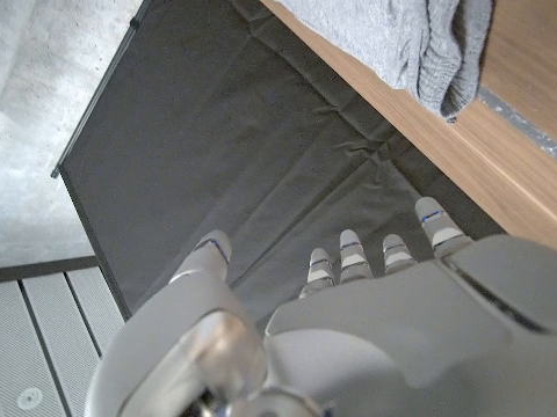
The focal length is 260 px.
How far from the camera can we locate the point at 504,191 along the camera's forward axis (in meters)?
0.323

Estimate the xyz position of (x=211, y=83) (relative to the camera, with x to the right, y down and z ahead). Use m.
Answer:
(-0.166, -0.283, 0.652)

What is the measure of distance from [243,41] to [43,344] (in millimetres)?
1603

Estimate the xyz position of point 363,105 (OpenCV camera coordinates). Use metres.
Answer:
(0.164, -0.181, 0.507)

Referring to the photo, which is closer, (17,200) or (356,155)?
(356,155)

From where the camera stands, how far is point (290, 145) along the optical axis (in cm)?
55.6

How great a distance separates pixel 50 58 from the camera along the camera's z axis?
792 millimetres

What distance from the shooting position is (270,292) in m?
0.558

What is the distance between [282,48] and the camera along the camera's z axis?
0.576m

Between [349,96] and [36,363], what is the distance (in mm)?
1714

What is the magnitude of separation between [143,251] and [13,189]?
0.710 m

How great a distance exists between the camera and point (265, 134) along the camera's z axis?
22.85 inches

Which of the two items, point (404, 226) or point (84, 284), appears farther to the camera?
point (84, 284)

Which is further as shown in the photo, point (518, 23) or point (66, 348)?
point (66, 348)

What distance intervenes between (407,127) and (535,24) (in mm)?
299

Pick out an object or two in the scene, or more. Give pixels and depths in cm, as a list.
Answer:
- shorts (432, 46): 20.1 cm

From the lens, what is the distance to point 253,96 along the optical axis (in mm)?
599

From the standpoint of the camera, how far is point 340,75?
52.0cm
